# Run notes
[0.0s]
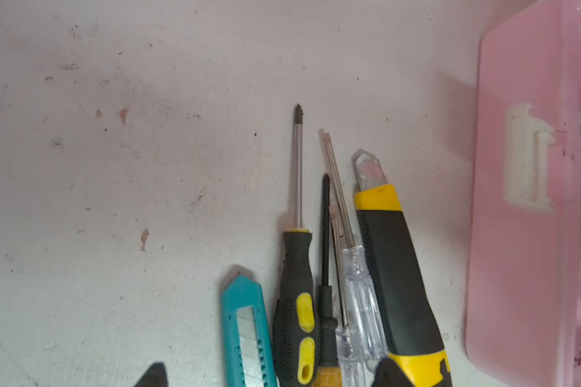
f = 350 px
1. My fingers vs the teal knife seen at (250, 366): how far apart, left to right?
Left: 0.8 cm.
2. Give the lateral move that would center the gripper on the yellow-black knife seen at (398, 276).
Right: 8.6 cm.
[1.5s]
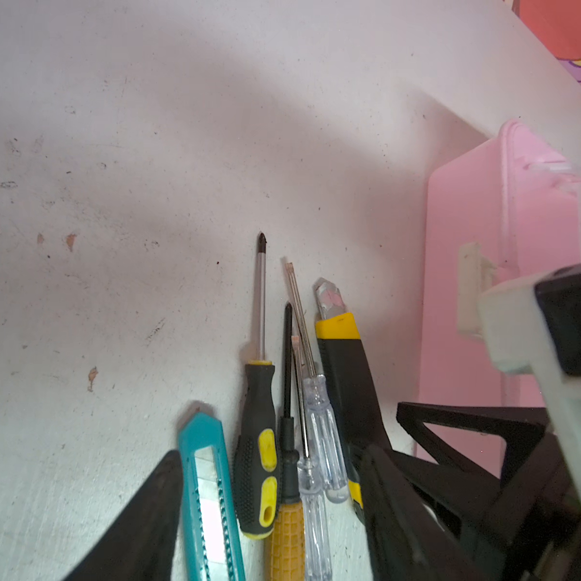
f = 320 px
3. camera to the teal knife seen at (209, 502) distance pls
17.2 cm.
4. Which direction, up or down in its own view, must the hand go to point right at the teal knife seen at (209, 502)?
Down.
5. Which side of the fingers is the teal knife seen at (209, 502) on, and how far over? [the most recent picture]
Left: 3.1 cm.
